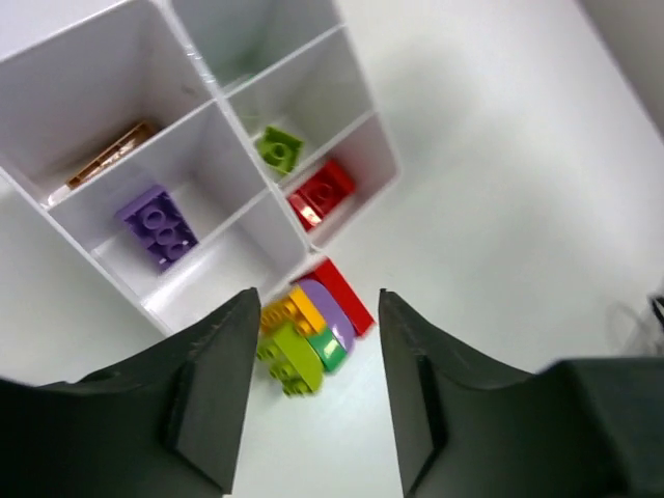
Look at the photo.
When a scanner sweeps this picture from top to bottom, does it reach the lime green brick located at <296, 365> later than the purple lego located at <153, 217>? yes
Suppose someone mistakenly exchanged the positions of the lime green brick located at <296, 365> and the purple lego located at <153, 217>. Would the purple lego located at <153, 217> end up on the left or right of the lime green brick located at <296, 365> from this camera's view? right
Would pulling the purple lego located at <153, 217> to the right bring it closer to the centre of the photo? yes
